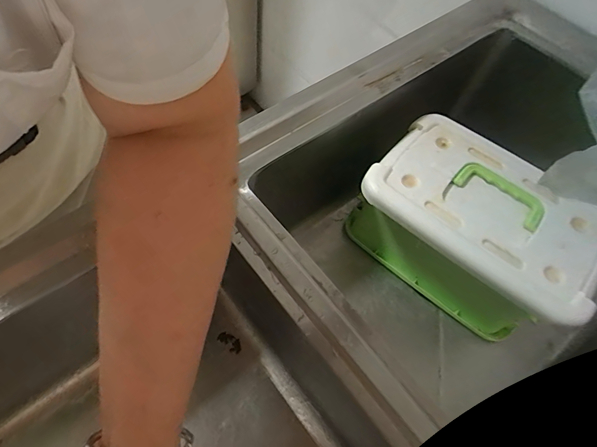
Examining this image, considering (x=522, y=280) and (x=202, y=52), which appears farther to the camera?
(x=522, y=280)

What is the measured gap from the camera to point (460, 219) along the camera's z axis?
18.47 inches

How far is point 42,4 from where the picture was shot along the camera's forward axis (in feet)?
0.49

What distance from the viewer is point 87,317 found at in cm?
51.1

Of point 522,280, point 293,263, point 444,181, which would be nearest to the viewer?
point 293,263

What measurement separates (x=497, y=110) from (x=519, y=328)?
12.51 inches

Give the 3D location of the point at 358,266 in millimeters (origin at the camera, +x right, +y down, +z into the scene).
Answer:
(93, 69, 616)

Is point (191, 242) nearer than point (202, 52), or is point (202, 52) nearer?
point (202, 52)

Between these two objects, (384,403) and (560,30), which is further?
(560,30)

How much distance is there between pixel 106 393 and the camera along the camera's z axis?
0.23m

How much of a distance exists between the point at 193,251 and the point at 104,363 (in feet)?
0.30

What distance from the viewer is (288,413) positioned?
0.49 m

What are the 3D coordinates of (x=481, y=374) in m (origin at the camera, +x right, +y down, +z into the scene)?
(0.248, 0.206, 0.539)

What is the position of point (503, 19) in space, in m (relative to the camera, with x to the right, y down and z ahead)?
(0.280, -0.280, 0.546)

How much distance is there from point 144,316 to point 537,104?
0.58 metres

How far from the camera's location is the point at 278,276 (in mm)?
357

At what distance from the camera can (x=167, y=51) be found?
186mm

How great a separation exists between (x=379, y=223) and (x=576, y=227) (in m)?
0.23

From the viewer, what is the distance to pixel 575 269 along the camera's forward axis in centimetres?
44.2

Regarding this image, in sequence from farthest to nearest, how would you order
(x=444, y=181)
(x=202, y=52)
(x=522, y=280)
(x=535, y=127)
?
(x=535, y=127) > (x=444, y=181) > (x=522, y=280) > (x=202, y=52)

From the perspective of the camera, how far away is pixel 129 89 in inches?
7.72

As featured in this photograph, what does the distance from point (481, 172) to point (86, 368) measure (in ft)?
1.91

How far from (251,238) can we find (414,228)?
20.7 centimetres
